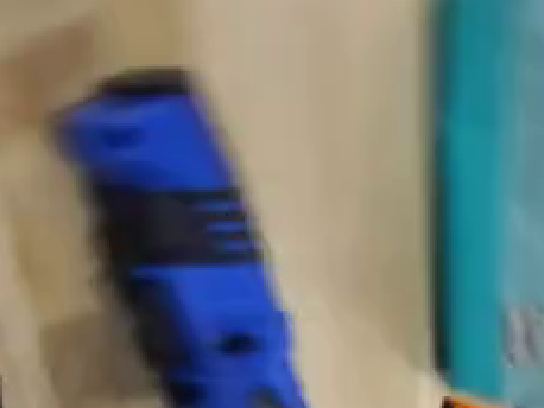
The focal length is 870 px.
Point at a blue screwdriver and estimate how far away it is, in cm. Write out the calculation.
Location: (198, 319)
Edges: (140, 347), (276, 296)
Apparent size = √((276 − 140)² + (347 − 296)²) = 145 px
Actual size ≈ 4.8 cm
Distance = focal length × actual size / apparent size = 870 × 4.8 / 145 = 28.8 cm
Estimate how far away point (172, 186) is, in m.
0.249
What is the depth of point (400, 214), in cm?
37.7
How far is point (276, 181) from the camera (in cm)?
32.4
